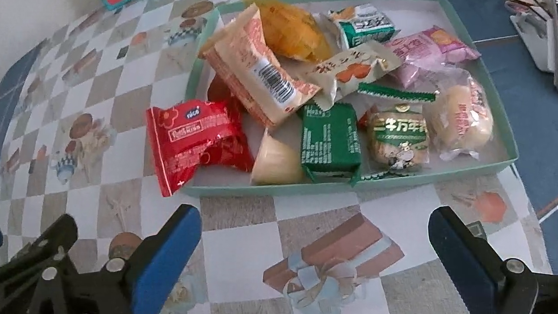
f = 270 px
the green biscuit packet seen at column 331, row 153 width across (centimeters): 4.1
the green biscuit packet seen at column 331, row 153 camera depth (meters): 0.184
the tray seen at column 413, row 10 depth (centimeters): 31.6
